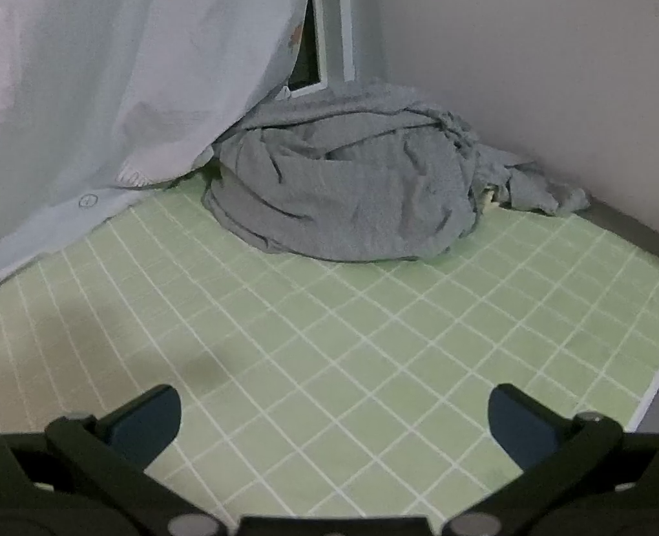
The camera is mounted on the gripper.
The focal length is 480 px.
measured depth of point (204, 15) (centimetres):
53.9
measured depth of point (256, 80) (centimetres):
58.0
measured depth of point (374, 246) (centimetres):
50.1
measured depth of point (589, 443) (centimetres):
7.2
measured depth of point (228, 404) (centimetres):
40.5
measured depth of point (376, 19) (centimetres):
71.5
